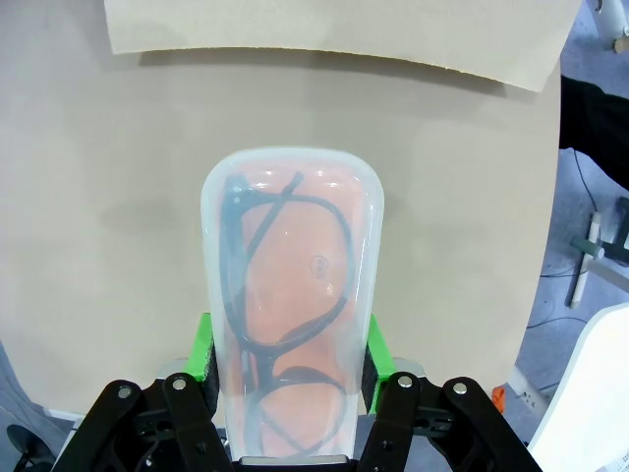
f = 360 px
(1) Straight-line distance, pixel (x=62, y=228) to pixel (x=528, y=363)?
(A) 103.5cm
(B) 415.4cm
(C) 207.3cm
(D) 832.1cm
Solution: (C) 207.3cm
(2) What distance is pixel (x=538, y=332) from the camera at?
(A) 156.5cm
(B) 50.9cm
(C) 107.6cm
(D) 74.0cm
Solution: (A) 156.5cm
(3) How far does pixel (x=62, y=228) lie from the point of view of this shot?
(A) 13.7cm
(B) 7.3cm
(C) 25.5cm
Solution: (C) 25.5cm
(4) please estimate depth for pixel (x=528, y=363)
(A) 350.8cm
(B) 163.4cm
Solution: (B) 163.4cm
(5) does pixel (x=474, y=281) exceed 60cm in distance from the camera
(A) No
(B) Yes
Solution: (A) No
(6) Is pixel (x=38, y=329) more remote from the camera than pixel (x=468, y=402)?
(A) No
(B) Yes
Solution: (B) Yes
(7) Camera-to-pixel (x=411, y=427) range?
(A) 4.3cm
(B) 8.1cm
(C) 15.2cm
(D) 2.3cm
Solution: (B) 8.1cm
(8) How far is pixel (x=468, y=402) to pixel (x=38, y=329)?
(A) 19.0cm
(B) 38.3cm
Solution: (B) 38.3cm
